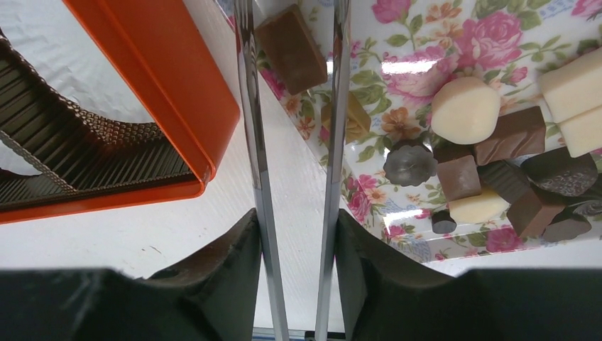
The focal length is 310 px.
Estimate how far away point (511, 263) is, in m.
0.274
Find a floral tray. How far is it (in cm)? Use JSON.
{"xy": [427, 42], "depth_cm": 14.3}
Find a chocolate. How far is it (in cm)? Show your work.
Position in the image: (517, 138)
Edges: (504, 116), (513, 157)
Apparent size = sqrt((513 - 504)**2 + (157 - 116)**2) = 42 px
Physical size ~ 2.3 cm
Distance from the camera = focal length * physical size / apparent size = 310 * 2.3 / 42 = 17.0 cm
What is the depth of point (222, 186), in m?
0.243
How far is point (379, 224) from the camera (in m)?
0.245
